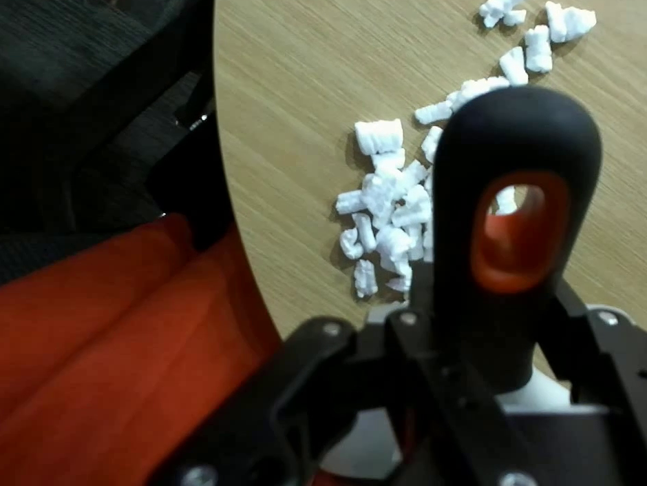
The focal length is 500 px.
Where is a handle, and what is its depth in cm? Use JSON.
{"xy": [520, 136], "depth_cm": 10.0}
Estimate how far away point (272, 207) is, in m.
0.367
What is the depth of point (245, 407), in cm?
9.4
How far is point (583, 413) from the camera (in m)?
0.095
